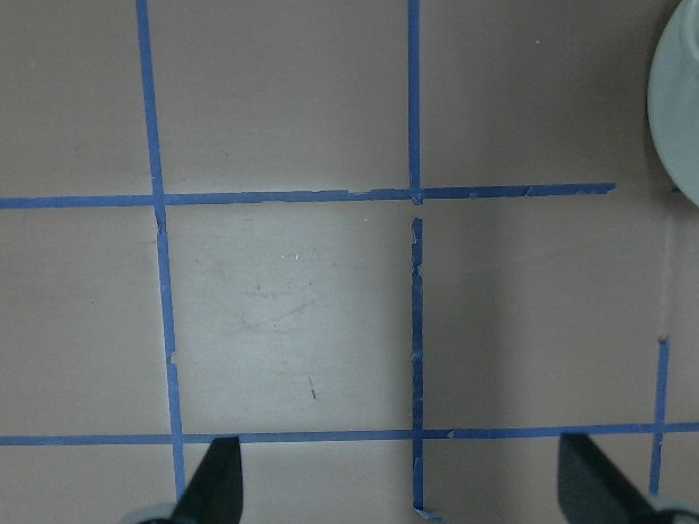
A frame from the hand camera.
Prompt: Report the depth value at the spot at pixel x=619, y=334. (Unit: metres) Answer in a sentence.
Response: Relative to the camera, the spot at pixel x=619, y=334 sits at a depth of 0.498 metres.

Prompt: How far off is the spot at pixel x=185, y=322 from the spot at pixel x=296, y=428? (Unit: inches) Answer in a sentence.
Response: The real-world distance between the spot at pixel x=296, y=428 and the spot at pixel x=185, y=322 is approximately 5.9 inches.

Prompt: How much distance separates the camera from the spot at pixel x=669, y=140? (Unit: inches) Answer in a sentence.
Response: The z-distance from the camera to the spot at pixel x=669, y=140 is 17.2 inches.

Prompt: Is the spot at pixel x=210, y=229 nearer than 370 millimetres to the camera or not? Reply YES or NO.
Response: NO

